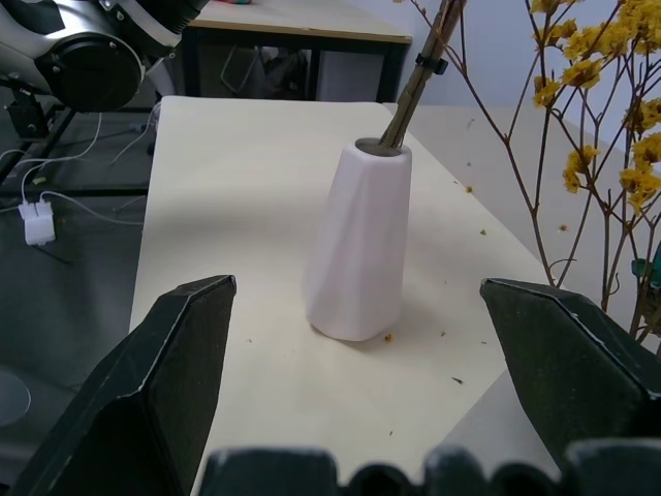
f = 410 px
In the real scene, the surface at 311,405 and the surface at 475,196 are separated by 0.374 meters, point to point.
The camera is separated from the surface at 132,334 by 0.067 meters.
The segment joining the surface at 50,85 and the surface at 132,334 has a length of 0.299 meters.
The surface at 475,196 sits 0.528 meters from the camera.
